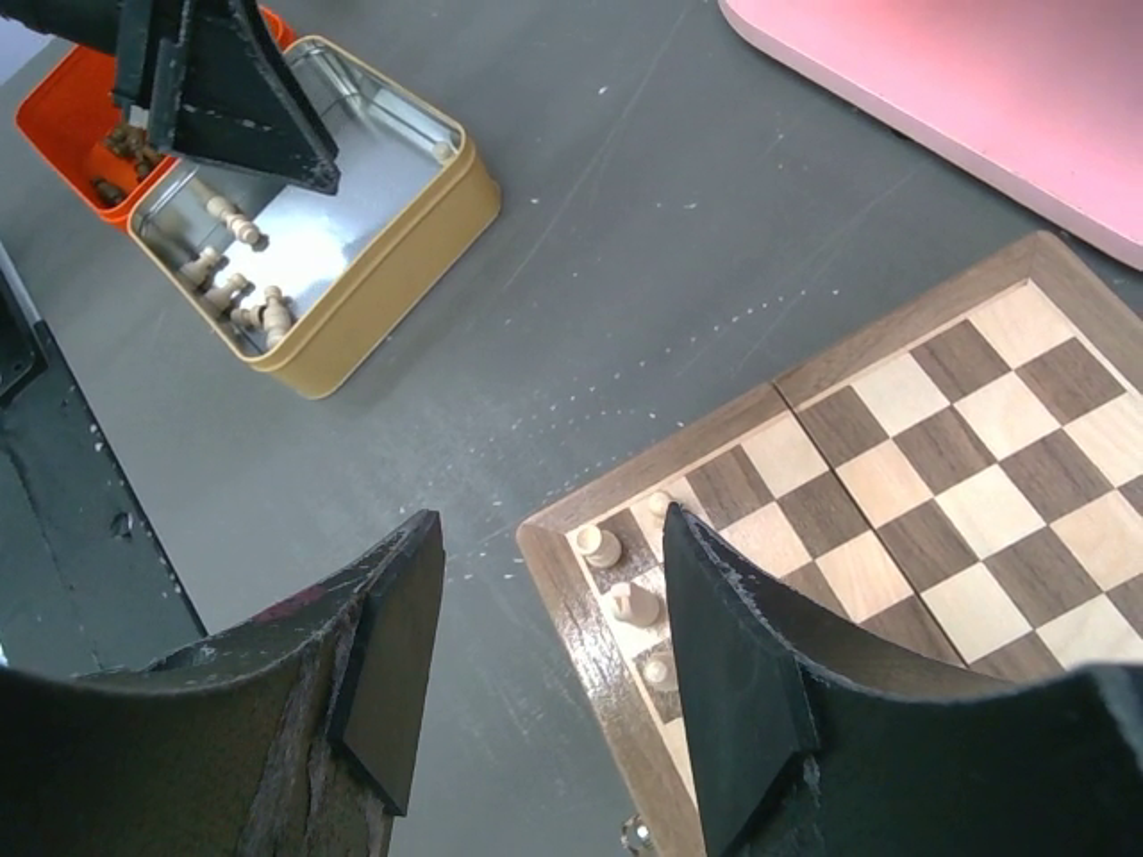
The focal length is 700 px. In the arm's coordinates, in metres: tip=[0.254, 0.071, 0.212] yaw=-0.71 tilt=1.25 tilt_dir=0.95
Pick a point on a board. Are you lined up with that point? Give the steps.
Board: at (938, 477)
Spot straight below the gripper: (668, 626)
Error right in the picture ≈ 0.121 m
Error up in the picture ≈ 0.055 m
Picture right, in the arm's axes = (cos(yaw), sin(yaw)) = (cos(-0.71), sin(-0.71)) = (0.758, -0.652)
Picture up, in the arm's axes = (-sin(yaw), cos(yaw)) = (0.652, 0.758)
Move = error right * picture right + error up * picture up = 0.121 * (0.758, -0.652) + 0.055 * (0.652, 0.758) = (0.128, -0.037) m
Goal = tip + move = (0.254, 0.071) + (0.128, -0.037) = (0.382, 0.034) m
Distance to move = sqrt(0.128^2 + (-0.037)^2) = 0.133 m
Lined up (within 0.02 m)? 0.133 >= 0.02, so no
